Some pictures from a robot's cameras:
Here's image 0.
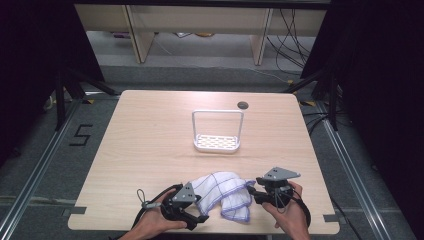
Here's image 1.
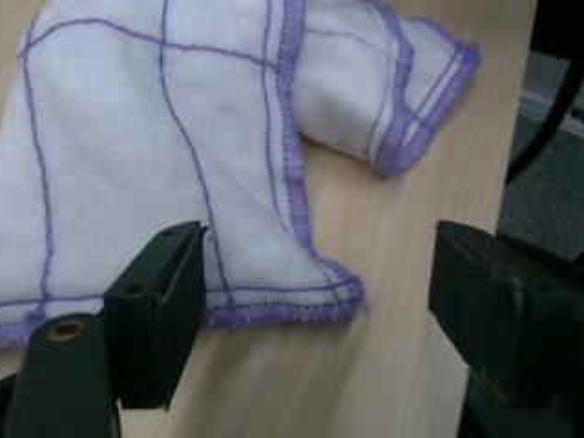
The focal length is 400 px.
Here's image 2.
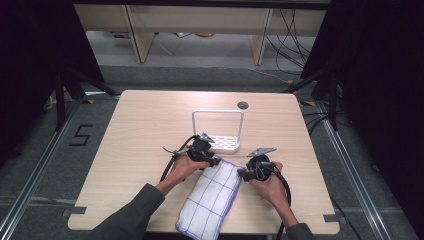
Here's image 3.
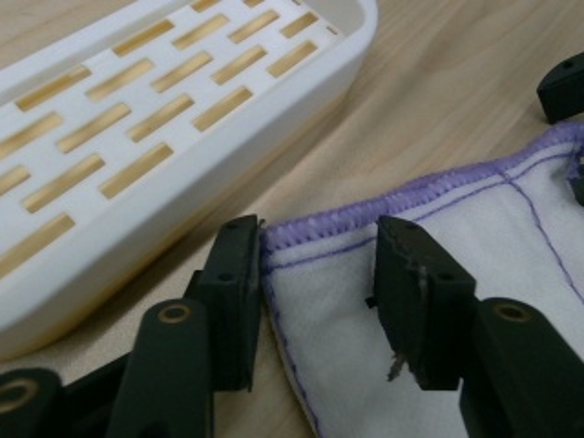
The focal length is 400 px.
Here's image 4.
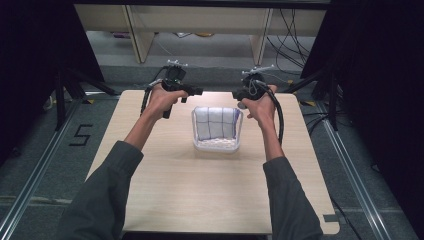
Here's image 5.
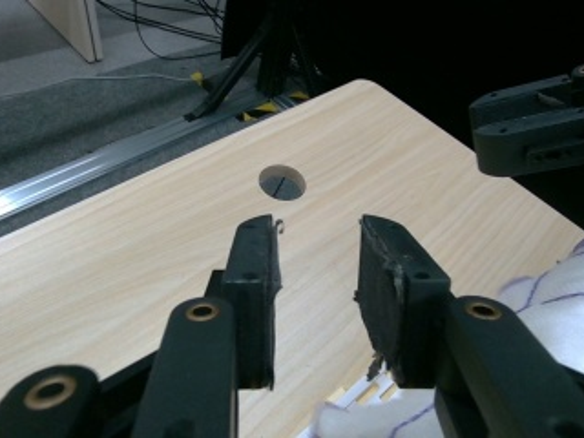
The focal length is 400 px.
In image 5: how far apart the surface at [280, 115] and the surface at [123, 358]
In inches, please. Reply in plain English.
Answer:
In the real scene, the surface at [280, 115] and the surface at [123, 358] are separated by 12.4in, point to point.
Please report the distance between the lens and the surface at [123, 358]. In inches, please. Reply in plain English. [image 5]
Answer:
Seen from the camera, the surface at [123, 358] lies at a depth of 10.7in.
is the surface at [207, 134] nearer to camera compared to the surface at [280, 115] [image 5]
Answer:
no
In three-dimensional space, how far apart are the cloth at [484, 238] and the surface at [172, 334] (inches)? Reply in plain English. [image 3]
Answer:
Measured point to point, the cloth at [484, 238] and the surface at [172, 334] are 3.3in apart.
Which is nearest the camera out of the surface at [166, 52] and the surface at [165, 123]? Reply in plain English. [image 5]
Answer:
The nearer to the camera, of the surface at [166, 52] and the surface at [165, 123], is the surface at [165, 123].
